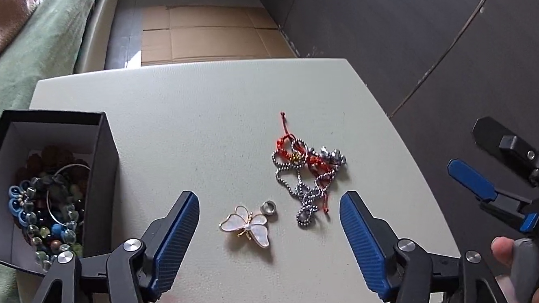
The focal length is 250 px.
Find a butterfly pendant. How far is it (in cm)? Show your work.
Location: (242, 221)
Edges: (227, 216), (267, 233)
Size in the image = √((267 - 227)² + (233 - 216)²) = 43 px
Actual size ≈ 3.4 cm
Depth = focal length · actual size / size in the image = 250 · 3.4 / 43 = 19.8 cm
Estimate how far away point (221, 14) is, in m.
1.18
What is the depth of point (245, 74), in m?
0.29
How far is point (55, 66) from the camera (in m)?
0.27
